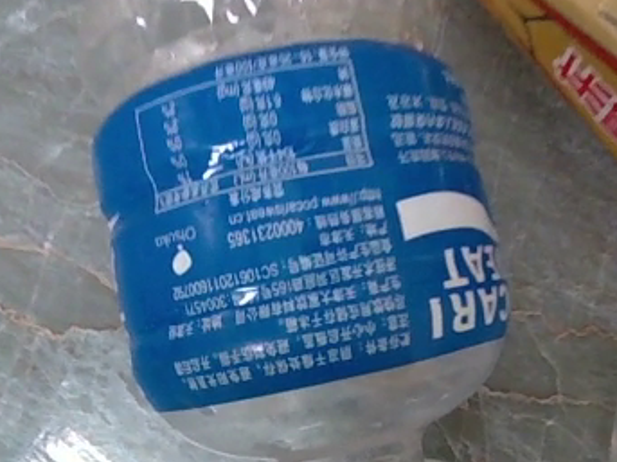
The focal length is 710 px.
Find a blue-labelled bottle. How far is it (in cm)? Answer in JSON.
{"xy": [310, 283], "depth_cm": 9.2}
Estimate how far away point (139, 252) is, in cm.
9.9
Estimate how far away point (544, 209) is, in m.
0.152
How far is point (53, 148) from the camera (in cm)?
16.1
